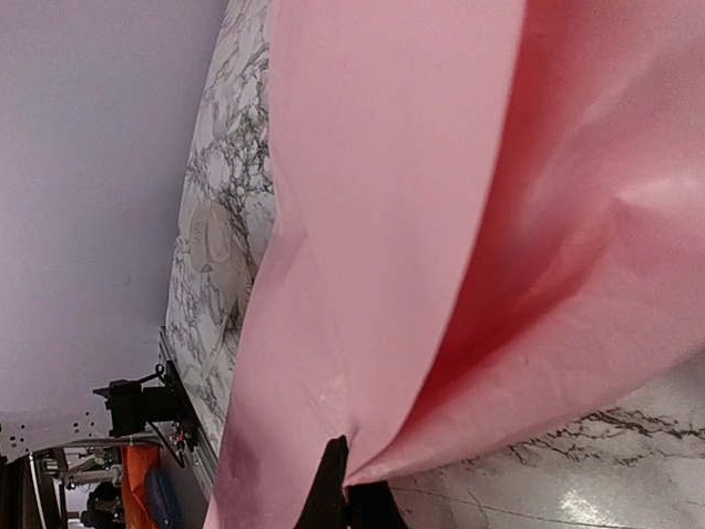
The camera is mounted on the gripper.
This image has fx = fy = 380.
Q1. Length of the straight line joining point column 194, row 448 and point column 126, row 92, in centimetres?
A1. ~64.3 centimetres

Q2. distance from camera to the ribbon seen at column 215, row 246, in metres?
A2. ~0.463 metres

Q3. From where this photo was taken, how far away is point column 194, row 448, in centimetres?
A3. ~52.6 centimetres

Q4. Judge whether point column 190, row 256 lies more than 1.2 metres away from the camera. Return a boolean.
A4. False

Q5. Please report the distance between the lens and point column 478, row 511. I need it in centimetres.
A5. ~15.3 centimetres

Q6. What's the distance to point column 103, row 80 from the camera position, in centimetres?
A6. ~54.9 centimetres

